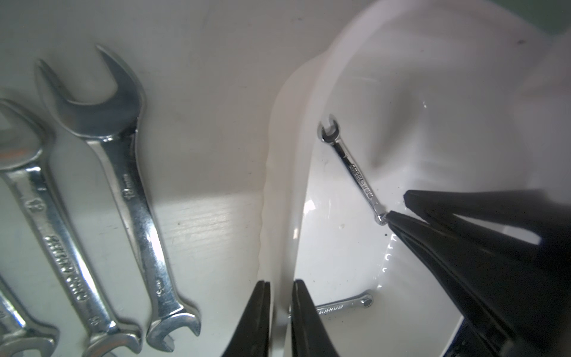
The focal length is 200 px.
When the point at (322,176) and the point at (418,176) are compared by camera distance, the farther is the point at (418,176).
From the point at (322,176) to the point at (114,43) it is 4.9 inches.
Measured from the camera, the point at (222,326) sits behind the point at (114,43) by 2.8 inches.
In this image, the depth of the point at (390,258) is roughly 7.7 inches.
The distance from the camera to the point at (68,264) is 4.1 inches.
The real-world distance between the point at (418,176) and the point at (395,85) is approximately 3.1 inches.
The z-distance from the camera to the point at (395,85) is 5.1 inches.
